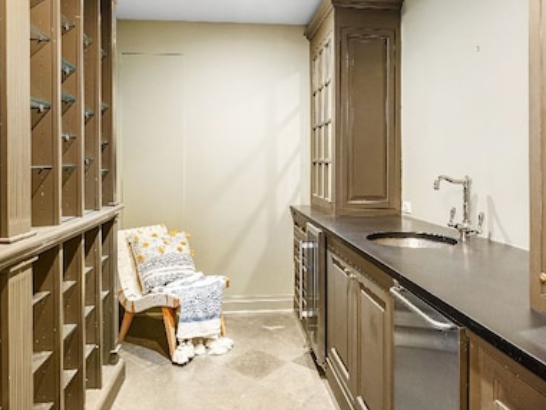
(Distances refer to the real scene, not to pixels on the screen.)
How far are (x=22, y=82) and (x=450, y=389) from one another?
1.66 meters

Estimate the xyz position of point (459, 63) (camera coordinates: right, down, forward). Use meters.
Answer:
(1.06, -0.80, 2.58)

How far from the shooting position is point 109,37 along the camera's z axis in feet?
9.27

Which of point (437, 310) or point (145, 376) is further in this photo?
point (145, 376)

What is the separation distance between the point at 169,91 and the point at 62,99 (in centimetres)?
204

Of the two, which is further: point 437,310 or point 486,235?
point 486,235

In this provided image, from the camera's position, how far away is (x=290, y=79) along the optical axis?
4272 millimetres

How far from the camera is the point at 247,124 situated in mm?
4274

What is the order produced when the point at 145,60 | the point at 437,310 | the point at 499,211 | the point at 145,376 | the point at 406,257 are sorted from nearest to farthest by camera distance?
the point at 437,310 → the point at 406,257 → the point at 499,211 → the point at 145,376 → the point at 145,60

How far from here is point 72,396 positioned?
2.34 metres

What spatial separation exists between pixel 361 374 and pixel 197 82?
2.96 m

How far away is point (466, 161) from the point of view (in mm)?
2562

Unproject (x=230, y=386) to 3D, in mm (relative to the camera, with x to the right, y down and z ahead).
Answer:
(-263, 1110, 3003)

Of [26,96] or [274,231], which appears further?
[274,231]

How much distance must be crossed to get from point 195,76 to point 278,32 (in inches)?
34.4

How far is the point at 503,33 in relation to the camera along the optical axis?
84.6 inches

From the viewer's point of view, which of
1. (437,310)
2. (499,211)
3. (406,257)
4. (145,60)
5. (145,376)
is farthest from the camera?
(145,60)

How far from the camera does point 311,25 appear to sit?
12.8 ft

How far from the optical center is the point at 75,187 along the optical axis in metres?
2.29

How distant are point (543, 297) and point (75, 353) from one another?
2.03 metres

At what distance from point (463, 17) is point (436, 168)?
3.01ft

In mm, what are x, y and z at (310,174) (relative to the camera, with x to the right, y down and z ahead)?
(352, -298, 4366)

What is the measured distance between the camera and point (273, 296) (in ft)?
14.6
